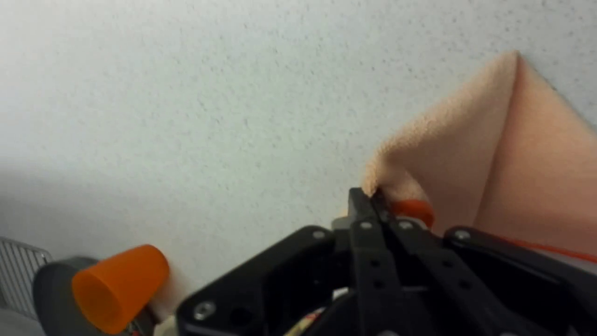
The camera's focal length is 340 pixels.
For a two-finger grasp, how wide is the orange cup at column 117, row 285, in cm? 6.9 cm
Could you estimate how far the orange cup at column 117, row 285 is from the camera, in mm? 355 mm
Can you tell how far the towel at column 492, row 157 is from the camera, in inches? 8.9 in
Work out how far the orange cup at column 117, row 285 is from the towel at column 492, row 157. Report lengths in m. 0.365 m
